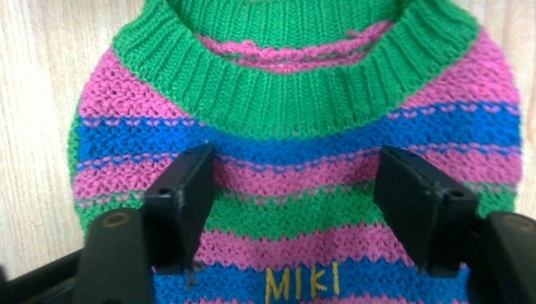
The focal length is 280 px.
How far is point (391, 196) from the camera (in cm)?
8.3
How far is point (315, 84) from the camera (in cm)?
8.8
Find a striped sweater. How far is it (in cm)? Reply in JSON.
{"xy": [302, 82], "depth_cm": 8.8}
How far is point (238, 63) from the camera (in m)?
0.091
